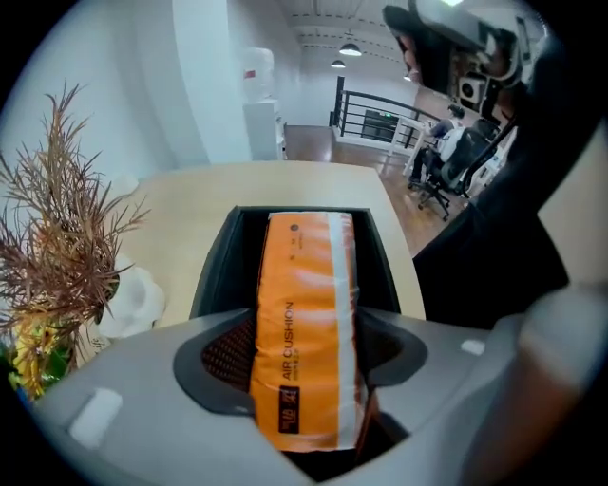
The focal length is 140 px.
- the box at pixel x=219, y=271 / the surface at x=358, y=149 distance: 3.150 m
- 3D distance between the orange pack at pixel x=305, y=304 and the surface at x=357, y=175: 0.345 m
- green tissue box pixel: not in frame
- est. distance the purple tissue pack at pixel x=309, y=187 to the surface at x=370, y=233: no purple tissue pack in this image
